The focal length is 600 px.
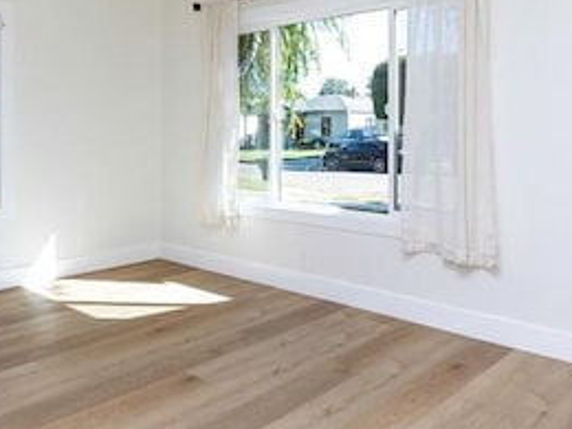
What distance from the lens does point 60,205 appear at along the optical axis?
5.02m

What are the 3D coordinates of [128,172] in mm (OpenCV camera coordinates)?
(-1383, -406, 5442)

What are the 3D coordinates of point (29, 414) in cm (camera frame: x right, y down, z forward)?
(-108, 83, 280)

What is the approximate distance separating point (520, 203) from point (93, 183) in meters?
3.51

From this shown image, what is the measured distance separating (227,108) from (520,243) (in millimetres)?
2545

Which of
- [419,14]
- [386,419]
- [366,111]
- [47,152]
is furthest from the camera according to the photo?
[47,152]

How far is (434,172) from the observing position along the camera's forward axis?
141 inches

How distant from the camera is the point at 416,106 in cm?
361

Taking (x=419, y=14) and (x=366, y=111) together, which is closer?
(x=419, y=14)

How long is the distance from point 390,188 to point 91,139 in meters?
2.64

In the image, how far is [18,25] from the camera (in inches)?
180

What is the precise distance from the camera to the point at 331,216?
14.2ft

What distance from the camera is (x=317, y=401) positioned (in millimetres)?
2863

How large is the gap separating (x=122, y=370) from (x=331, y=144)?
6.94 ft

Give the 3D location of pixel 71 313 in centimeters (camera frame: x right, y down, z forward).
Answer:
(-139, 61, 418)

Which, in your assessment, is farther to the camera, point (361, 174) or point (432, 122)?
point (361, 174)

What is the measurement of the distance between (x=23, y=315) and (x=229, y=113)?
6.67 ft

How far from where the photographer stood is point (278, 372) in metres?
3.18

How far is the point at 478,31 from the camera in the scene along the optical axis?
10.7 ft

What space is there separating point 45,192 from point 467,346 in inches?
134

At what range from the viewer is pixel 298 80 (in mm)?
4567

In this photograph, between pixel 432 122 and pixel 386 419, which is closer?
pixel 386 419

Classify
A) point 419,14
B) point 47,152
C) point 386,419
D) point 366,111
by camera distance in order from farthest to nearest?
point 47,152 → point 366,111 → point 419,14 → point 386,419
